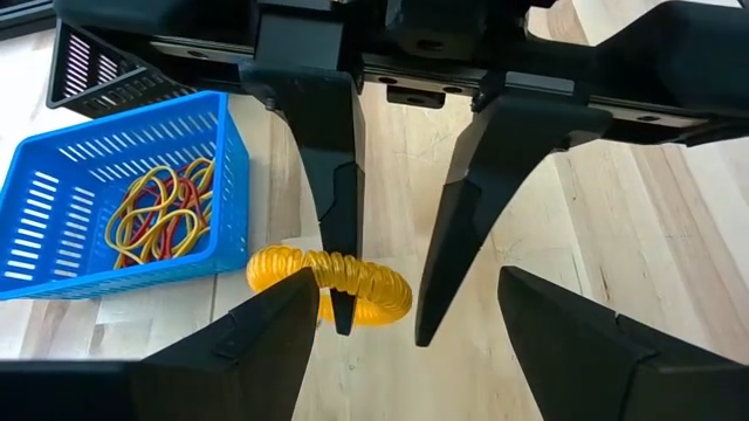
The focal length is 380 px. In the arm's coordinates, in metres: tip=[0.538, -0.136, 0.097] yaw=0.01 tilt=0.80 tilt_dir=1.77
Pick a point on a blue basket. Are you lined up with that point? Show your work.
Blue basket: pixel (70, 176)
Spot straight below the gripper: (413, 282)
Error right in the image: about -0.253 m
Error up in the image: about 0.111 m
Image right, in the arm's axes = (cos(yaw), sin(yaw)) = (cos(0.01), sin(0.01)) = (1.000, 0.010)
Image up, in the arm's axes = (-sin(yaw), cos(yaw)) = (-0.010, 1.000)
Move = error right * image right + error up * image up = -0.253 * (1.000, 0.010) + 0.111 * (-0.010, 1.000) = (-0.254, 0.108) m
Target = tip + move = (0.538, -0.136) + (-0.254, 0.108) = (0.284, -0.028) m
Length of the move = sqrt((-0.254)^2 + 0.108^2) = 0.276 m
Lined up (within 0.02 m)? 0.276 >= 0.02, so no
